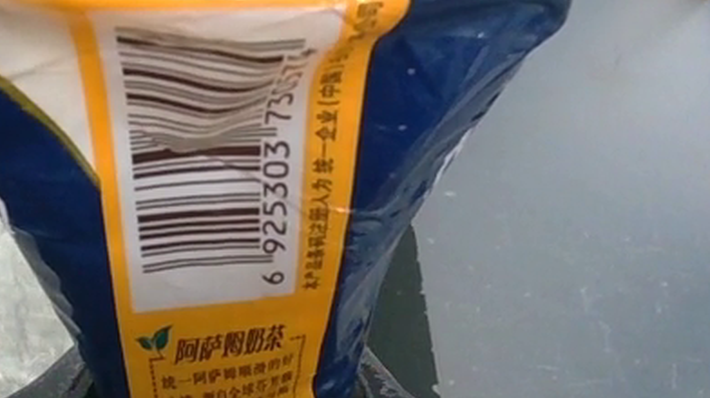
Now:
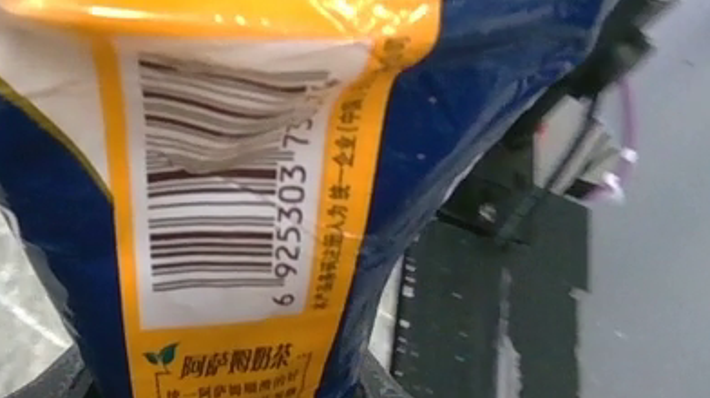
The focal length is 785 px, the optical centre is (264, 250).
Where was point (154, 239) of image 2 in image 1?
moved
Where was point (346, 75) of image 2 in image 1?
moved
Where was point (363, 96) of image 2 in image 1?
moved
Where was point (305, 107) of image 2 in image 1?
moved
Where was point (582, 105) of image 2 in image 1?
out of view
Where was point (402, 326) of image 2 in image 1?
hidden
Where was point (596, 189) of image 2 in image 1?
hidden
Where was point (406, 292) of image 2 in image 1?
hidden
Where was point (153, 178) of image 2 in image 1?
moved
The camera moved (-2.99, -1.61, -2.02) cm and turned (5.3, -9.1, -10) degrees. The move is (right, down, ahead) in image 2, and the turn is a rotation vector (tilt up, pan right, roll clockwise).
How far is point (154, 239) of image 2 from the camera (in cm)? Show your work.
Match in image 1: it moved, so can't triangulate
Depth ≈ 7.2 cm
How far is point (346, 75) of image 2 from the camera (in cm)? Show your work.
Match in image 1: it moved, so can't triangulate
Depth ≈ 6.1 cm
